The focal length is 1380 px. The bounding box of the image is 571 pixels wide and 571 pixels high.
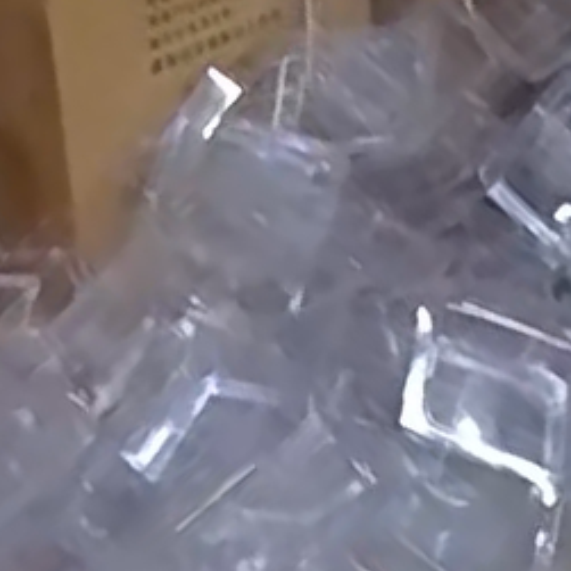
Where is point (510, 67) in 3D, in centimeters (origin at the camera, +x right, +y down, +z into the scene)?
(12.5, -12.2, 77.3)

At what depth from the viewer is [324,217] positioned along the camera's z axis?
0.680m

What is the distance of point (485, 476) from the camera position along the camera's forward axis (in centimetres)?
61.6

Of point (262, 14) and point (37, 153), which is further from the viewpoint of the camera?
point (262, 14)

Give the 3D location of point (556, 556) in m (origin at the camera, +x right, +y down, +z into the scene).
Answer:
(0.116, 0.116, 0.614)

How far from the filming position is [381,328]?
62.0cm

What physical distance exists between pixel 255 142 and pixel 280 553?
0.241 meters

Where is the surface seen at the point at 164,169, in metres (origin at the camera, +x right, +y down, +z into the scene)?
(-0.059, -0.057, 0.675)

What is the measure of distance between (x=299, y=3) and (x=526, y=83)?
0.137 meters

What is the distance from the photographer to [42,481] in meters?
0.586

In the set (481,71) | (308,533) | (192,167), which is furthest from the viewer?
(481,71)

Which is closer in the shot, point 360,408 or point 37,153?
point 360,408

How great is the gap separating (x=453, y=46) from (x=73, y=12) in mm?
215

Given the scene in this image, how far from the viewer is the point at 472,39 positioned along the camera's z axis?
0.757m

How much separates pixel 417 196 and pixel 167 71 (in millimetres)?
149

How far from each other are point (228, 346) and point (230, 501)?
0.287 ft

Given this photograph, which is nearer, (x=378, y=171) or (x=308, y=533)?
(x=308, y=533)

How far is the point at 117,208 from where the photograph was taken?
69.2 centimetres

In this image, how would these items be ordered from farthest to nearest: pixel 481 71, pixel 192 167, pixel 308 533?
pixel 481 71 > pixel 192 167 > pixel 308 533

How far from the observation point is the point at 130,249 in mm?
659

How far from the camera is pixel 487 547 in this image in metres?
0.614

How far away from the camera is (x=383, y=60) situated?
73.9 centimetres

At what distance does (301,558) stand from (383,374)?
8.9 cm
